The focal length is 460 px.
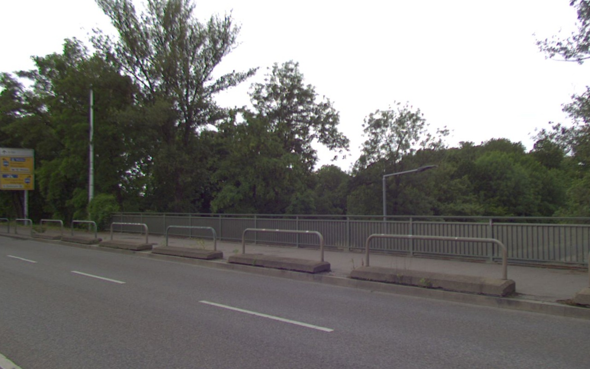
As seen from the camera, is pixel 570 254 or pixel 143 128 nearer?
pixel 570 254

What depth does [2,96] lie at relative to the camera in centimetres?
3452

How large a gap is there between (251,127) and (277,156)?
3.18 meters

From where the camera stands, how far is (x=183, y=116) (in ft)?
116

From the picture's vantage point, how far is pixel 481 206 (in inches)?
2341

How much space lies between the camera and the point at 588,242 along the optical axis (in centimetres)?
1038

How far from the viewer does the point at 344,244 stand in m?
15.7

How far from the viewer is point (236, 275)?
11870mm

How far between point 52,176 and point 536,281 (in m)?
35.0

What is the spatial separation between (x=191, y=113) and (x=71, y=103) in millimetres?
7990

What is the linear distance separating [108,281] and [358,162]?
30394 millimetres

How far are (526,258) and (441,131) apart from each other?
94.3 feet

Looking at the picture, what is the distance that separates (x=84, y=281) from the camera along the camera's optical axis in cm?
1095

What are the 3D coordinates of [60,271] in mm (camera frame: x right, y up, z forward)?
(-6382, -2317, 12905)

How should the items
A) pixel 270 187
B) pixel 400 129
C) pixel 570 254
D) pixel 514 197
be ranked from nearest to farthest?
pixel 570 254 < pixel 270 187 < pixel 400 129 < pixel 514 197

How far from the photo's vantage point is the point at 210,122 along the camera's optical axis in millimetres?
32833

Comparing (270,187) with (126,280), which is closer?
(126,280)

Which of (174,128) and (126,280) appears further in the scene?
(174,128)

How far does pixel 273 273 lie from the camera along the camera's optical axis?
11.4 m

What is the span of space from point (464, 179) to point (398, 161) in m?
27.5

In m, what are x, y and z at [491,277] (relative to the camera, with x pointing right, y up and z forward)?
(4.19, -1.92, 9.42)

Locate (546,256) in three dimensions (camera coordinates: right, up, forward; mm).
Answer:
(6318, -1746, 11064)

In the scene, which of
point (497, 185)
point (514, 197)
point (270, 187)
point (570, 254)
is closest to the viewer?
point (570, 254)
